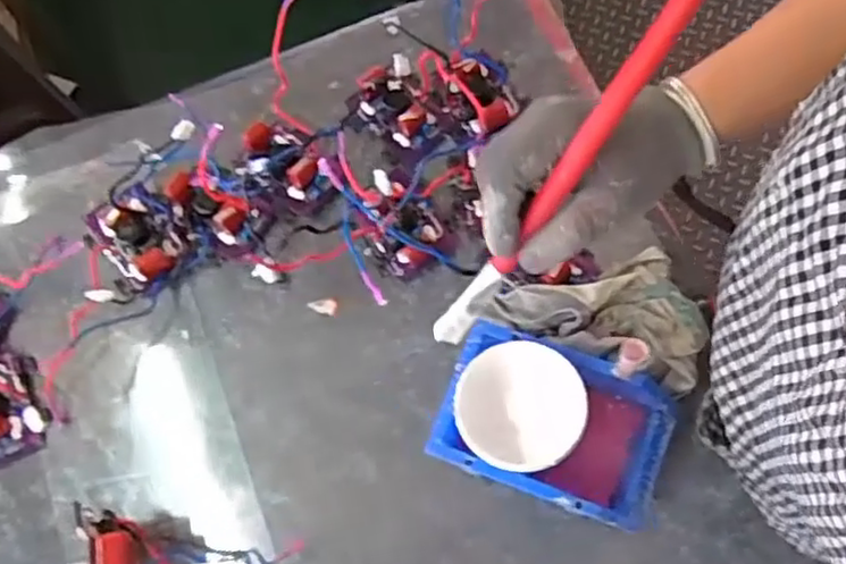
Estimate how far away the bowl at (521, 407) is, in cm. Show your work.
Endpoints: (452, 406), (588, 406)
Real span ≈ 10.2 cm
Span in the image = 588 - 452 = 136 px
Focal length ≈ 730 px
Depth = focal length × real span / span in the image = 730 × 10.2 / 136 = 54.7 cm
